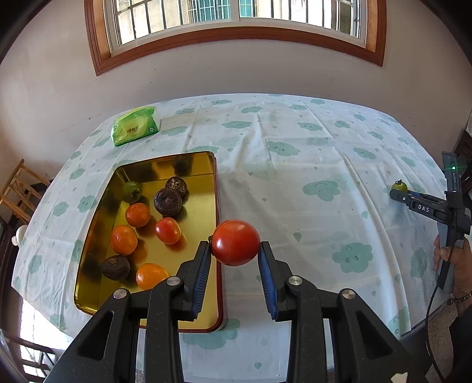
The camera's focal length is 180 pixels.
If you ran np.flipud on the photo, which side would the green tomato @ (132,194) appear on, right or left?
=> Left
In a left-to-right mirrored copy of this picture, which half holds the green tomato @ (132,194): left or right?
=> Right
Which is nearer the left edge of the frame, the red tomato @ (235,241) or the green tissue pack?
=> The green tissue pack
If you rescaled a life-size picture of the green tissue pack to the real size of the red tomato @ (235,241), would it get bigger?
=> No
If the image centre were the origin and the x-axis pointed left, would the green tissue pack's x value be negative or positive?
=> Positive
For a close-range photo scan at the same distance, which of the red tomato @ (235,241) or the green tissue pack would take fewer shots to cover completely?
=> The red tomato
